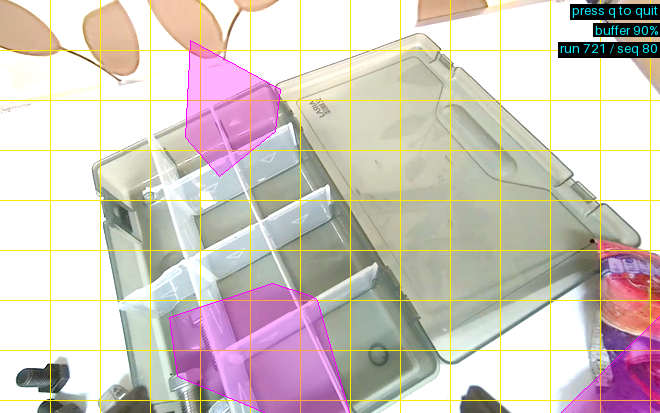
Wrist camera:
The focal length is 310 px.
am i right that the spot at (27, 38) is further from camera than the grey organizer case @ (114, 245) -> Yes
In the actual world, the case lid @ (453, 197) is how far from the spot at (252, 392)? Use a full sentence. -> The distance of the case lid @ (453, 197) from the spot at (252, 392) is about 243 millimetres.
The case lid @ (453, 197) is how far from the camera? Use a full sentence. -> In camera coordinates, the case lid @ (453, 197) has a depth of 312 millimetres.
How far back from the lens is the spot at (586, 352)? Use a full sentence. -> From the lens, the spot at (586, 352) is about 246 millimetres away.
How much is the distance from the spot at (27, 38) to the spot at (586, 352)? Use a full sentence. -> The distance of the spot at (27, 38) from the spot at (586, 352) is about 677 millimetres.
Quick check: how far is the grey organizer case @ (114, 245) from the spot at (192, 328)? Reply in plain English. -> Straight-line distance, the grey organizer case @ (114, 245) to the spot at (192, 328): 97 millimetres.
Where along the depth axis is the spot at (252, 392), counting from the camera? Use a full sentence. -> The depth of the spot at (252, 392) is 235 millimetres.
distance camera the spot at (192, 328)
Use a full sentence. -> The photo places the spot at (192, 328) at a depth of 261 millimetres.
